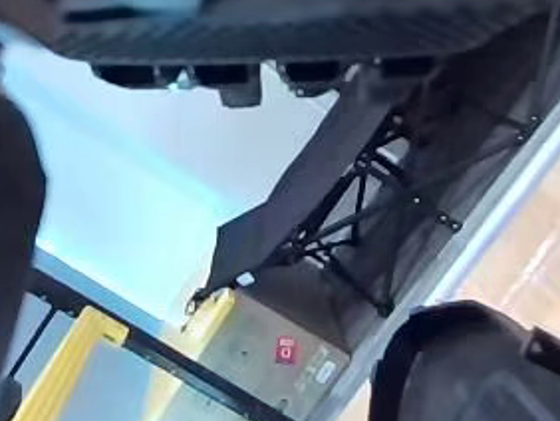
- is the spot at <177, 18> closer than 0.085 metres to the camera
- yes
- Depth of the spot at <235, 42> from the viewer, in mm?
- The camera is 71 millimetres from the spot at <235, 42>.
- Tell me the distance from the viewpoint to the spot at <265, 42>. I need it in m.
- I'd estimate 0.071 metres.
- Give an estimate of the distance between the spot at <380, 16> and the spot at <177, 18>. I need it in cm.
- Looks like 2.2 centimetres.
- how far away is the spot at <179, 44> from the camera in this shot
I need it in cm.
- About 7.1 centimetres from the camera.
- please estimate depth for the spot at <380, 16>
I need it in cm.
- Somewhere near 6.7 centimetres.
